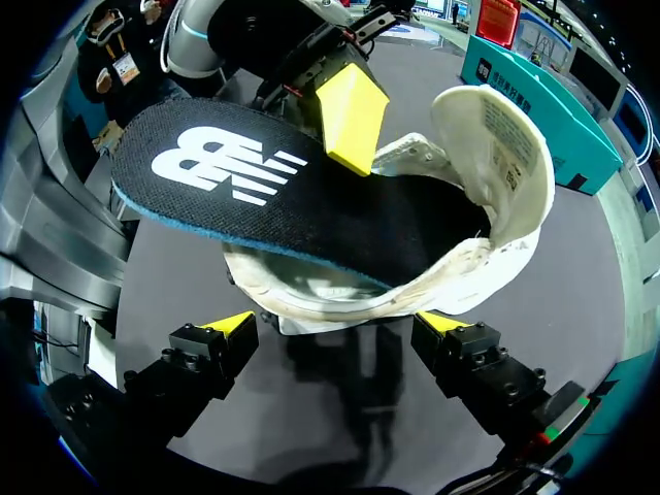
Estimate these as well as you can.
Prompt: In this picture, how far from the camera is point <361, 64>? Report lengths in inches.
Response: Approximately 3.4 inches.

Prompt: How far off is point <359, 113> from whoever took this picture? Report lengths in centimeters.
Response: It's roughly 7.9 centimeters from the lens.

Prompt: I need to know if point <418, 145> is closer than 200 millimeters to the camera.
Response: yep

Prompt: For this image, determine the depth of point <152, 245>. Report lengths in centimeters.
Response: 22.0 centimeters.

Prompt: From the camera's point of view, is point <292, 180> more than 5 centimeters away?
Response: yep

